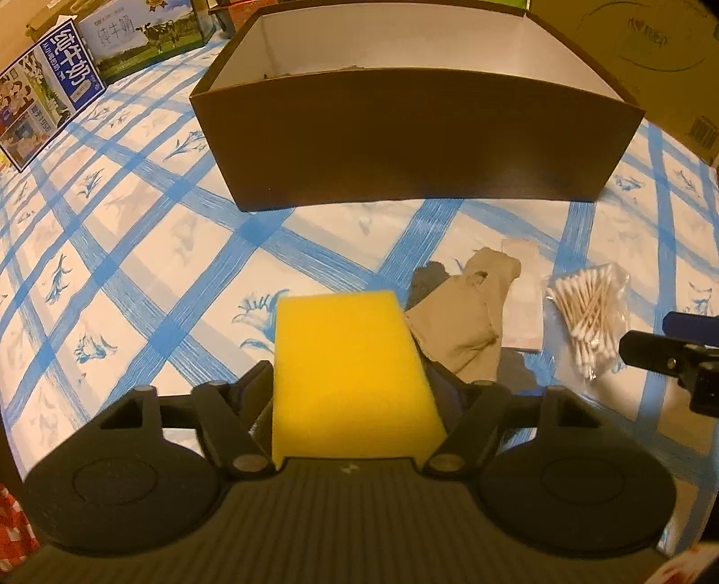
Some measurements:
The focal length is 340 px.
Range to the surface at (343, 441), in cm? 11.3 centimeters
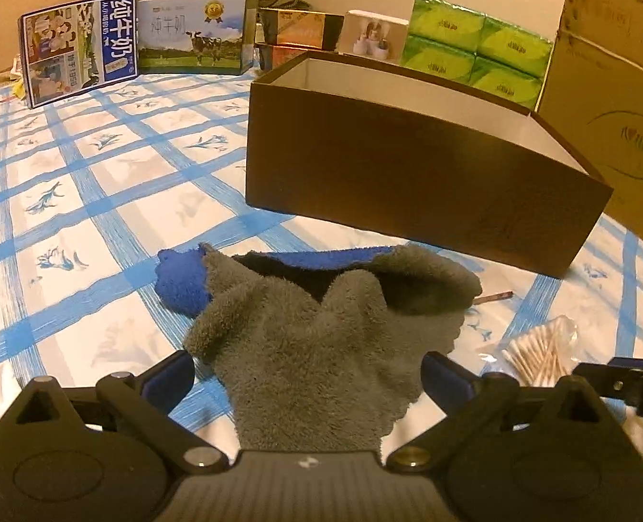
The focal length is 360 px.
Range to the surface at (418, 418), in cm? 19.3 centimeters
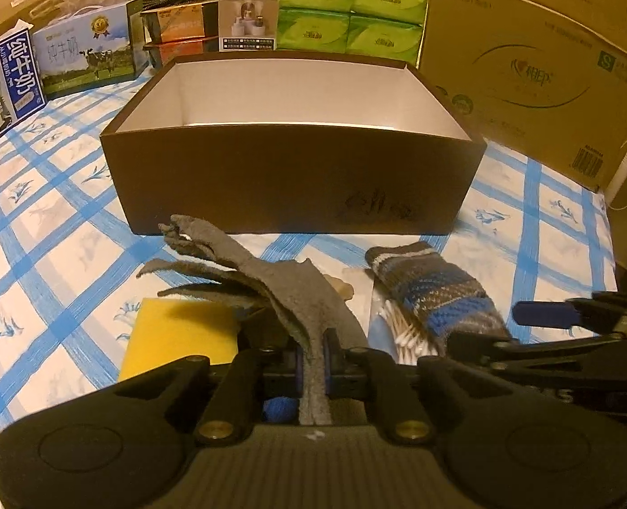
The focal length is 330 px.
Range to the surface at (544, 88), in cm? 39.9 centimeters
